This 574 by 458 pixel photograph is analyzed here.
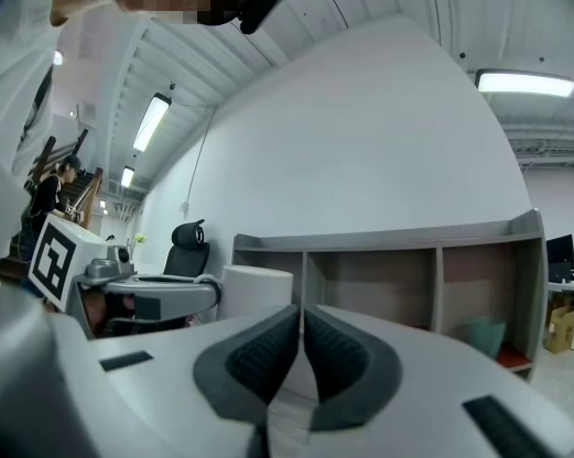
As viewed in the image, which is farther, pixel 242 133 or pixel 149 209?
pixel 149 209

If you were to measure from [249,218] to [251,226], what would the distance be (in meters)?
0.045

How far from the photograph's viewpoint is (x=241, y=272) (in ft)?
0.538

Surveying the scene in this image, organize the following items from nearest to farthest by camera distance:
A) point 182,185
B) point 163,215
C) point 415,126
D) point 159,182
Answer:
point 415,126 < point 182,185 < point 163,215 < point 159,182

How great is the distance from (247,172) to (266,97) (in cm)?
63.3

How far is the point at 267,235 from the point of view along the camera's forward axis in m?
0.713

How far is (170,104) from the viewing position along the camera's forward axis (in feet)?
3.900

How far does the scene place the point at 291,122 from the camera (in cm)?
77.4

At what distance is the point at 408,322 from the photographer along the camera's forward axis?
0.352 metres

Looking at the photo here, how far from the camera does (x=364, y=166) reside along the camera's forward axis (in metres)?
0.512

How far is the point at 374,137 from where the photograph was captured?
504 millimetres

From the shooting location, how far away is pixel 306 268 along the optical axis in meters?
0.422

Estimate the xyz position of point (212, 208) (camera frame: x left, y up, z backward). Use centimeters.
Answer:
(49.9, 13.3, -105.9)

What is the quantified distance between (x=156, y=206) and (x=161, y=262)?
1162 mm

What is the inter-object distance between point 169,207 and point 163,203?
389mm

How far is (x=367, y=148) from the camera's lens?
51.4cm

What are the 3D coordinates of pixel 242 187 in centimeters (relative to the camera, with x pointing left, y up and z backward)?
(24.5, 22.7, -89.2)

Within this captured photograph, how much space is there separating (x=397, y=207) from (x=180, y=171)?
7.279ft

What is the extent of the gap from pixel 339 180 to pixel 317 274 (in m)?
0.336

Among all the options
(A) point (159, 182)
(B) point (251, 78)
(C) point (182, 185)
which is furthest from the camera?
(A) point (159, 182)

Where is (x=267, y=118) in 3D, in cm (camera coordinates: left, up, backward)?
(13.0, 68.4, -91.4)

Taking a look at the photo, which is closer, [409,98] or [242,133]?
[409,98]

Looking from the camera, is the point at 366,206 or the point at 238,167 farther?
the point at 238,167
